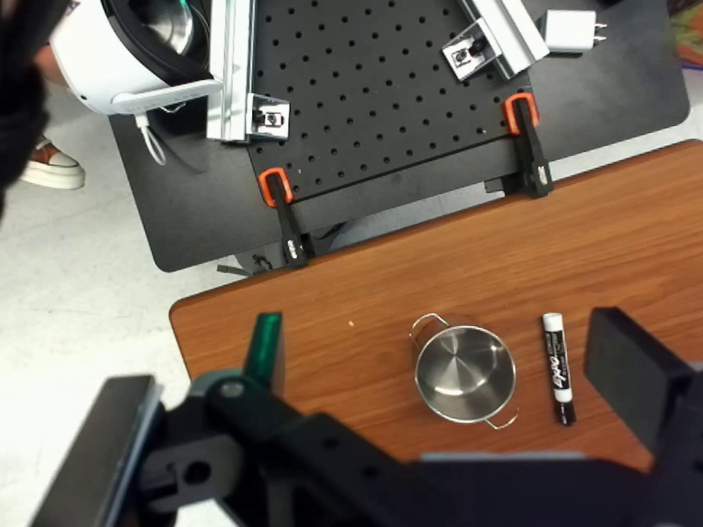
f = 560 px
Q: What's the distance from my viewpoint to the spot at pixel (213, 470)? In mm, please. A rough figure will do.
A: 103
Q: Could you estimate how far the marker is from the camera? In mm, please. A rough figure will do.
A: 609
Q: Depth of the pot from the viewer? In mm, please. A rough figure will do.
A: 619
